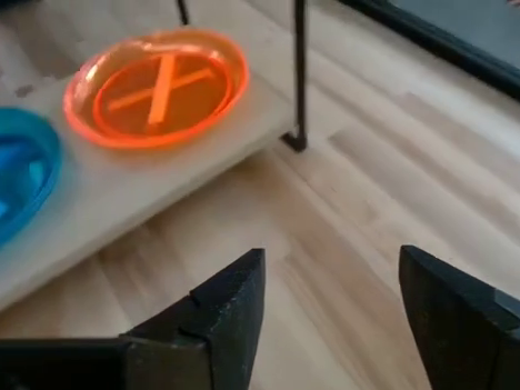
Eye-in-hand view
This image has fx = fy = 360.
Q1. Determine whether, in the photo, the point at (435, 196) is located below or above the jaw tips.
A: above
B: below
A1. A

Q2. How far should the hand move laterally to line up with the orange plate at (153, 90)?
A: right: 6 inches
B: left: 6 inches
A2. B

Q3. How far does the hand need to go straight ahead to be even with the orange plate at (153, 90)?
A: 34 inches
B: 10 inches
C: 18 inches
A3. B

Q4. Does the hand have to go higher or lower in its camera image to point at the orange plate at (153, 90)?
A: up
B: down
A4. A

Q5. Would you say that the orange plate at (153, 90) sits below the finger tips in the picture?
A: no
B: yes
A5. A

